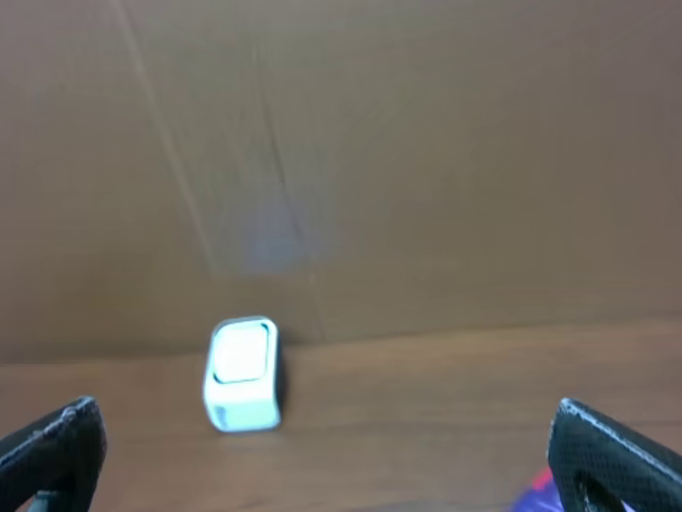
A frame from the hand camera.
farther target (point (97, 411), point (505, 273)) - Point (505, 273)
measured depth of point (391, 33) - 49.9 centimeters
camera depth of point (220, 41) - 52.2 centimeters
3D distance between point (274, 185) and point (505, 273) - 33.1 centimeters
